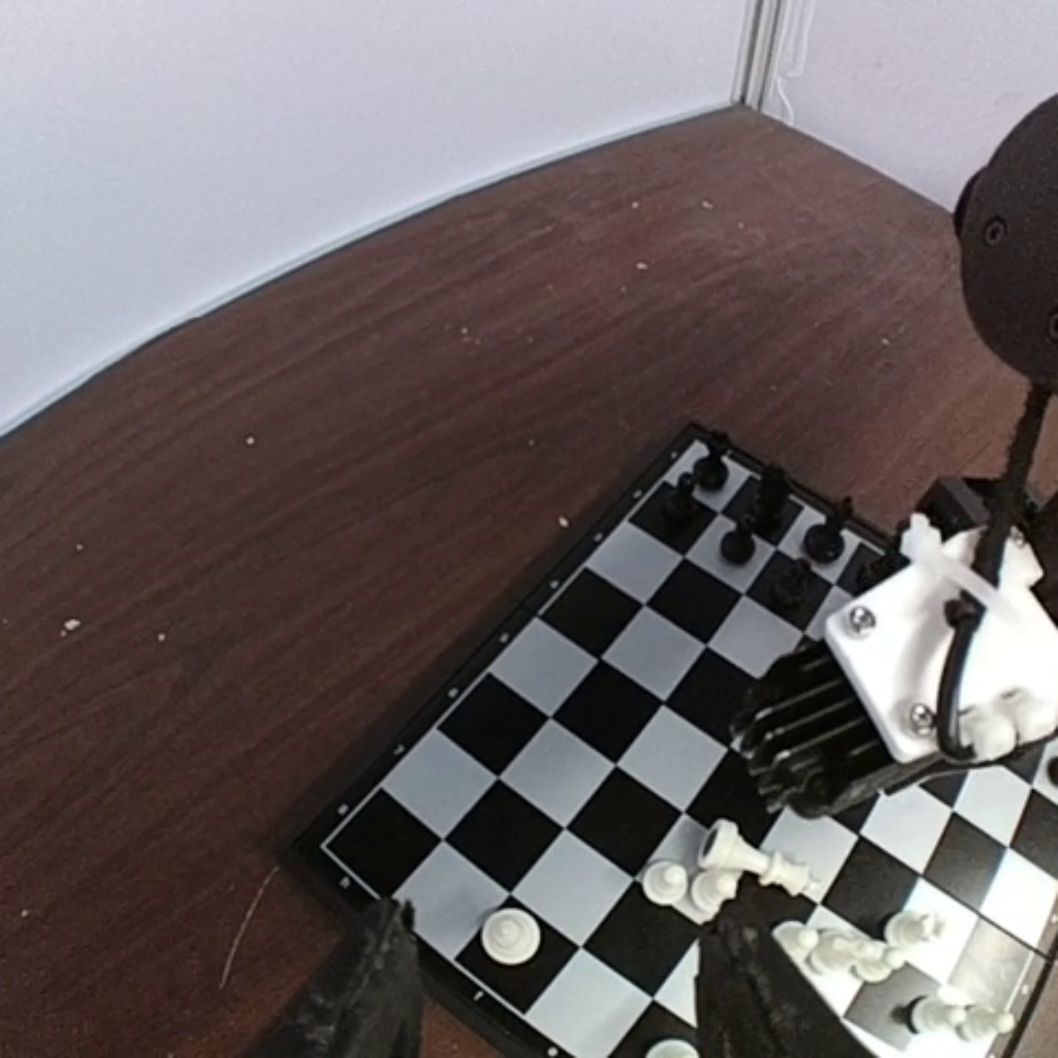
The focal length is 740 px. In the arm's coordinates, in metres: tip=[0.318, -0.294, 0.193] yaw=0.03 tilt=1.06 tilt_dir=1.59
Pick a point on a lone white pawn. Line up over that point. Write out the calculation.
Lone white pawn: at (512, 935)
Where the gripper would land: (545, 988)
Error right in the image ~ -0.012 m
Error up in the image ~ 0.018 m
Image right, in the arm's axes = (cos(yaw), sin(yaw)) = (cos(0.03), sin(0.03)) = (1.000, 0.030)
Image up, in the arm's axes = (-sin(yaw), cos(yaw)) = (-0.030, 1.000)
Move = error right * image right + error up * image up = -0.012 * (1.000, 0.030) + 0.018 * (-0.030, 1.000) = (-0.013, 0.018) m
Goal = tip + move = (0.318, -0.294) + (-0.013, 0.018) = (0.305, -0.276) m
Distance to move = sqrt((-0.013)**2 + 0.018**2) = 0.022 m
Lined up before moving (within 0.02 m)? 0.022 >= 0.02, so no
